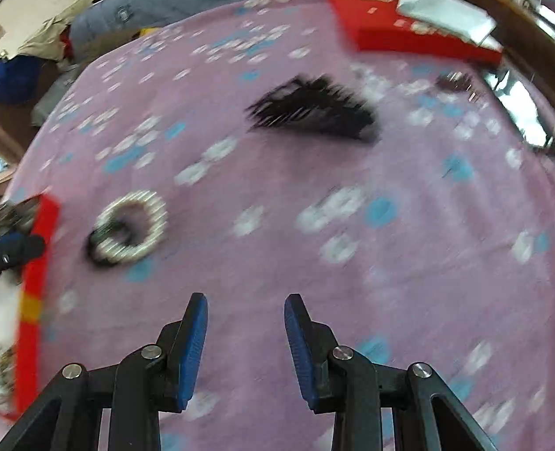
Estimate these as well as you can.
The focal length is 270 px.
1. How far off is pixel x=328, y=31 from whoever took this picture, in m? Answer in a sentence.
The distance between the camera and pixel x=328, y=31 comes out to 0.318 m.
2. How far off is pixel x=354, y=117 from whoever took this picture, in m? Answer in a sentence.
The distance between the camera and pixel x=354, y=117 comes out to 0.194 m.
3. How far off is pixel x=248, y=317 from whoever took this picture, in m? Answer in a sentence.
The distance between the camera and pixel x=248, y=317 comes out to 0.164 m.
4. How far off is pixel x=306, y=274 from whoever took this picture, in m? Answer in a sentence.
The distance between the camera and pixel x=306, y=274 comes out to 0.172 m.
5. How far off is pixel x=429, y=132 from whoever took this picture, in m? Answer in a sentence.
The distance between the camera and pixel x=429, y=132 comes out to 0.209 m.
